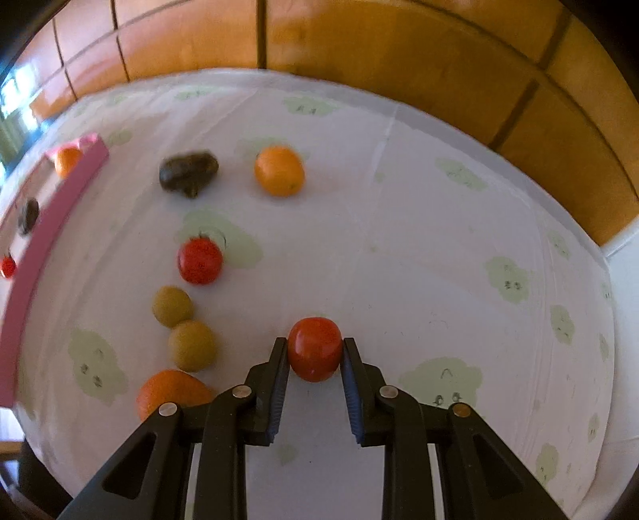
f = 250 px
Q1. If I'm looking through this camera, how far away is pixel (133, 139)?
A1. 7.4 in

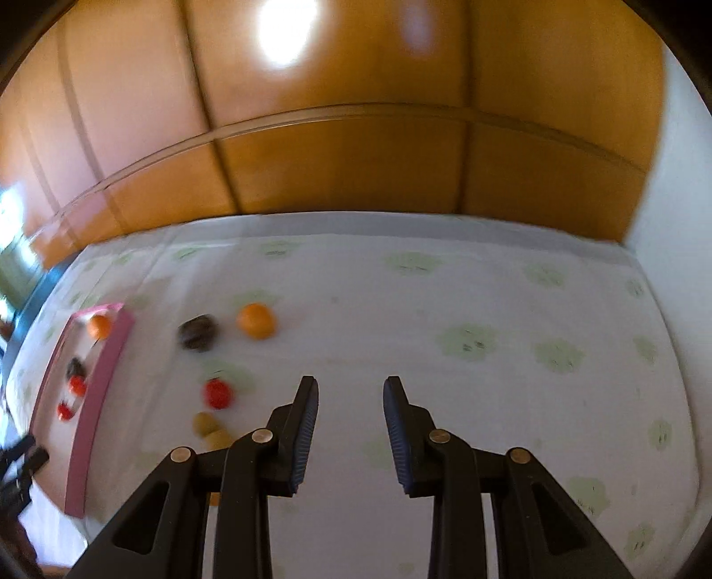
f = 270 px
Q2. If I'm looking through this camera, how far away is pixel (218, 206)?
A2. 17.3 in

